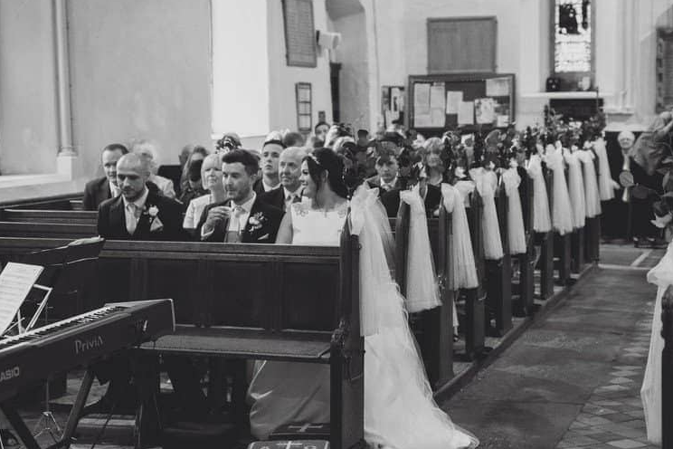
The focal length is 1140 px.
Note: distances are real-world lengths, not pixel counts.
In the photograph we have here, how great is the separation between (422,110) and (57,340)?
47.2 feet

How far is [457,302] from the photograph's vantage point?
343 inches

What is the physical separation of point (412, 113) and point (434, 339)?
1099 cm

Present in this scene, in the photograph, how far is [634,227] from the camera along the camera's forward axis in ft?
46.4

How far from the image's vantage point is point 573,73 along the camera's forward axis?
17.5 m

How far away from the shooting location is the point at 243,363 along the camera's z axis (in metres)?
5.72

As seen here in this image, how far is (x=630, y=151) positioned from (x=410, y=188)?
7.28 m

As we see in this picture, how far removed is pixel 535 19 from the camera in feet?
56.7

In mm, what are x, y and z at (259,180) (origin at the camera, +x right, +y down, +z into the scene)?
(-526, -299, 7719)

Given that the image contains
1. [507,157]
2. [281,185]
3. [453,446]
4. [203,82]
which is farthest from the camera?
[203,82]

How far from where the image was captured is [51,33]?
9.33 meters

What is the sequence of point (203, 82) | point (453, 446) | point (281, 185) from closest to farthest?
point (453, 446)
point (281, 185)
point (203, 82)

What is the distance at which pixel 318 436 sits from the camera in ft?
17.3

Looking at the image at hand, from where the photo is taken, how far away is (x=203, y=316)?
548 centimetres

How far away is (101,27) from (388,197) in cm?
408

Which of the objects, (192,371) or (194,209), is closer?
(192,371)

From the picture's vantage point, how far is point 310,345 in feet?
16.8

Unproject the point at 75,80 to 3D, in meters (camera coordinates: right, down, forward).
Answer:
(-2.20, -1.22, 9.50)

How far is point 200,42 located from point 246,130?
1.80 metres

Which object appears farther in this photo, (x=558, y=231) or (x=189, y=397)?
(x=558, y=231)

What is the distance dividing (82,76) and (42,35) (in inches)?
19.5

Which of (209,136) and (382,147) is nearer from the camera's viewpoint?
(382,147)

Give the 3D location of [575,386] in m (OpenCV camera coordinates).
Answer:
(1.43, 0.97, 6.86)
